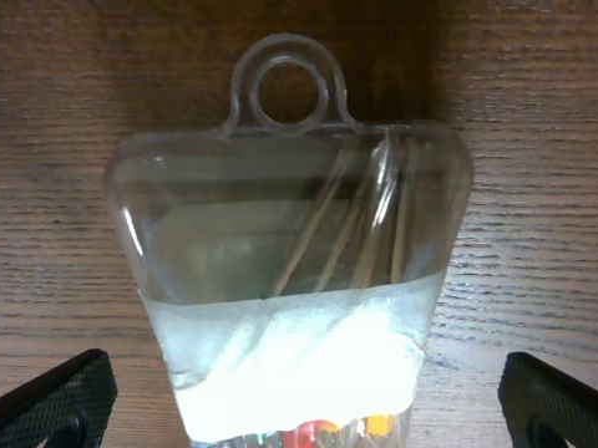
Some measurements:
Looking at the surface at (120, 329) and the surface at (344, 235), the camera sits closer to the surface at (344, 235).
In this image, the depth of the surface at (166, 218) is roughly 76 mm.
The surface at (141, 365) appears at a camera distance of 145 mm.
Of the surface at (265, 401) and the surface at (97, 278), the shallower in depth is the surface at (265, 401).
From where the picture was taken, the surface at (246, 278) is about 79 mm away.
